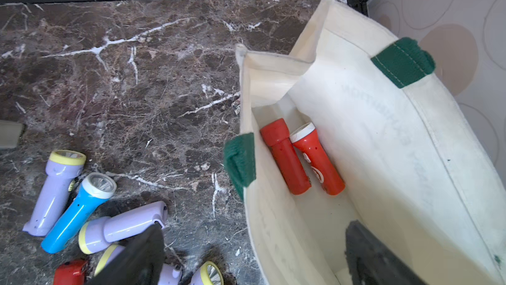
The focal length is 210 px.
Pick the blue flashlight located at <97, 189> as your reference: is the cream tote bag located at <355, 80> to the left or to the right in the frame?
right
which is closer to the gripper's fingertips, the lilac flashlight located at <66, 162> or the red flashlight located at <303, 138>? give the object's name.
red flashlight
In the picture, does the path from the lilac flashlight located at <66, 162> to the cream tote bag located at <355, 80> go down or up?
up
Ignoring left and right, is the red flashlight located at <303, 138> up or down from the blue flashlight located at <97, 189> in the picture?
up
